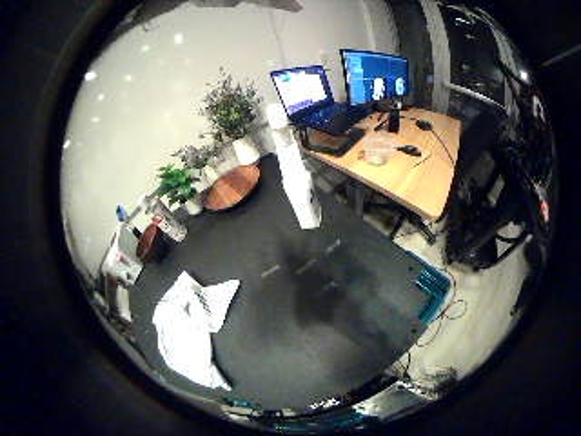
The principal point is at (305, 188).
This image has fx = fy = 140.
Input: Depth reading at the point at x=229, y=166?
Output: 68.1 centimeters
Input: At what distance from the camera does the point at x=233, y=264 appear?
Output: 29.5 centimeters
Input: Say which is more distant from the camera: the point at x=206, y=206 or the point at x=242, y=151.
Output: the point at x=242, y=151
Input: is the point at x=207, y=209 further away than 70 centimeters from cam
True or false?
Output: false
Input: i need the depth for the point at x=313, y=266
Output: 26.7 centimeters
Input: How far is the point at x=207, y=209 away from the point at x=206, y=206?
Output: 7.5 centimeters
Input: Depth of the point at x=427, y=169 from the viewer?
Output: 40.8 centimeters
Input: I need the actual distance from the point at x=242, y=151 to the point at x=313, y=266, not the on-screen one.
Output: 53.4 centimeters
